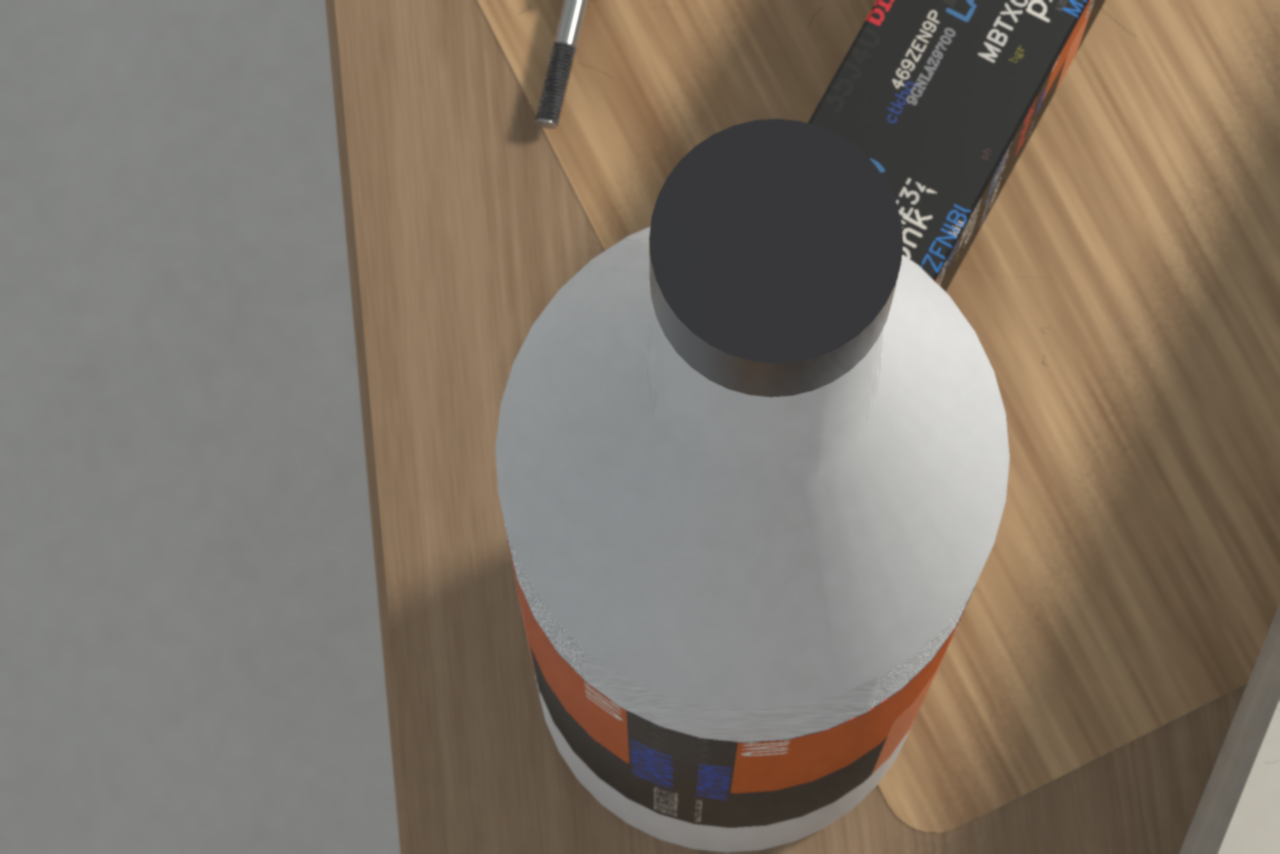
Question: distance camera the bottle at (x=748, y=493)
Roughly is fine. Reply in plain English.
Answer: It's about 20 inches away.

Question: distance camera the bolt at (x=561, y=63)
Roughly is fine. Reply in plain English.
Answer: It's about 30 inches away.

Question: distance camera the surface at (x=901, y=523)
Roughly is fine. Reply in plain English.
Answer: It's about 21 inches away.

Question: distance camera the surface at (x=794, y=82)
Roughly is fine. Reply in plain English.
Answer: It's about 30 inches away.

